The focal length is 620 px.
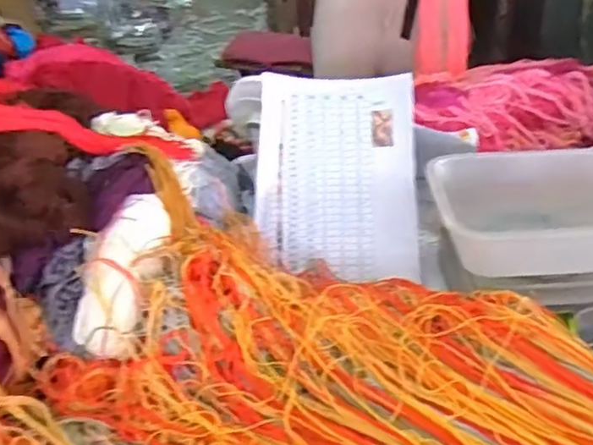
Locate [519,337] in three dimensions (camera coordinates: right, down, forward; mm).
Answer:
(216, 111, 593)

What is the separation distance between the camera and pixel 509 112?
101.6cm

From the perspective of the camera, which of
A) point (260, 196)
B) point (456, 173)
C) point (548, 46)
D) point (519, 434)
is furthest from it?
point (548, 46)

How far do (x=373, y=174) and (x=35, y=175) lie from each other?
1.196 ft

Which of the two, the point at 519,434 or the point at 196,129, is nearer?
the point at 519,434

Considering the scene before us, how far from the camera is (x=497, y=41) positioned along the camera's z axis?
98.96 inches

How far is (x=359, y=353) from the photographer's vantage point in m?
0.59

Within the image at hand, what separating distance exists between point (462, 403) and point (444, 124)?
1.841ft

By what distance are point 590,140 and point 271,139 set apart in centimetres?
58.4

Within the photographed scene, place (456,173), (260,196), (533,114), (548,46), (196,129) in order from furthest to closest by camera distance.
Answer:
(548,46) → (196,129) → (533,114) → (456,173) → (260,196)

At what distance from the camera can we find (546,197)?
0.79 meters

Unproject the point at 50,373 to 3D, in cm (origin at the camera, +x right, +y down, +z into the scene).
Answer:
(-23.1, 14.2, 60.4)

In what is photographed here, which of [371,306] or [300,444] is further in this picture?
[371,306]

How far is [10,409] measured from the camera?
0.56m

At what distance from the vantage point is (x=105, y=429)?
568 millimetres

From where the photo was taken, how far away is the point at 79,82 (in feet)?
3.30

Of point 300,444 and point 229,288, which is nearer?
point 300,444

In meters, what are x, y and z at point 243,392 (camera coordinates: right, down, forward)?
(-0.048, 0.155, 0.574)

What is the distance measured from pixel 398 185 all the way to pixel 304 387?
276mm

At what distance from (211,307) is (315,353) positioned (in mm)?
107

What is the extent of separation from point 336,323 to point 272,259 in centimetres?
16.6

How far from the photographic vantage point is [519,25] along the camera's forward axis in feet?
7.87

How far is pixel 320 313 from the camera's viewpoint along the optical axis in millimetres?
621
